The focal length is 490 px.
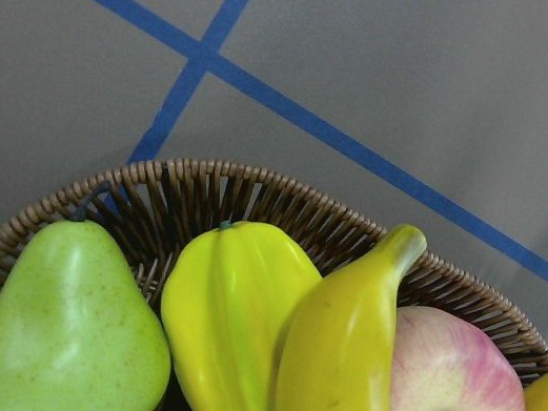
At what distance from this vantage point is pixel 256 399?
0.177m

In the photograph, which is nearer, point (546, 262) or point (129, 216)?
point (129, 216)

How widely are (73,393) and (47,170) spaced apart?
11.1cm

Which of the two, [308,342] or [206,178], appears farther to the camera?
[206,178]

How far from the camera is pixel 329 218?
0.727 ft

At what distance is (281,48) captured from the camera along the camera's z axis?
0.250 metres

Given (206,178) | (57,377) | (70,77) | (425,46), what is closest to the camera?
(57,377)

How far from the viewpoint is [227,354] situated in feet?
0.598

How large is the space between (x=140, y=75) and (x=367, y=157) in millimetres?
122

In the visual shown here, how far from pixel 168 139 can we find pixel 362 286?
0.123 m

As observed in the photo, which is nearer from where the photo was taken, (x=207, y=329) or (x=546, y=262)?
(x=207, y=329)

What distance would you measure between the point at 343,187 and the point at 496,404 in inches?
4.91

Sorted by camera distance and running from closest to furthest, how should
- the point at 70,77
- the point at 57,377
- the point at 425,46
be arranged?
1. the point at 57,377
2. the point at 70,77
3. the point at 425,46

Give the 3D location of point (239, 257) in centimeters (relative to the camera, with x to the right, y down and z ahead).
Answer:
(-1.4, 2.0, 19.0)

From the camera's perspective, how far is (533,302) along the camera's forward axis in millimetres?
282

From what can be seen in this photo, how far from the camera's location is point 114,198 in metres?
0.206

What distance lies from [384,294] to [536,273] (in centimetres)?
15.7

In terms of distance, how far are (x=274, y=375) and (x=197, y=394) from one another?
3.1cm

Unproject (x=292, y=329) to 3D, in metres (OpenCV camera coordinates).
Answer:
(0.007, 0.045, 0.176)

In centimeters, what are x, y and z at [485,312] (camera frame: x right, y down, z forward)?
(10.5, 5.3, 23.6)

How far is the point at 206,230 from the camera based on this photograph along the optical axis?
0.749ft

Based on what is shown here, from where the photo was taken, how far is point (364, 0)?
0.844ft

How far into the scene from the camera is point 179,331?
18.7cm
